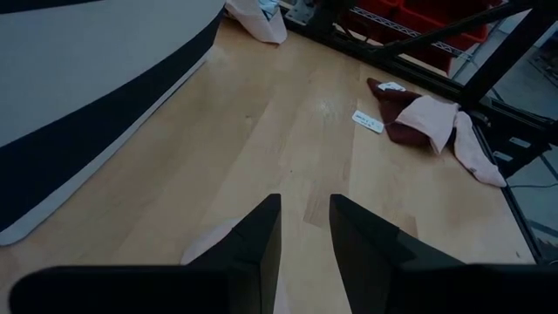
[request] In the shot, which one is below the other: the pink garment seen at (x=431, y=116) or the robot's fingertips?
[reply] the robot's fingertips
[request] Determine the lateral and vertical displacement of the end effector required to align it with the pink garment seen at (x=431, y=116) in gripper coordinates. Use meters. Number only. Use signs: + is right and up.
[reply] [+0.221, -0.030]
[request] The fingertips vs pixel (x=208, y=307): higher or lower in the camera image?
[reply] higher
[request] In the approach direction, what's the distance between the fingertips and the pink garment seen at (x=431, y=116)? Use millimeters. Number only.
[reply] 337
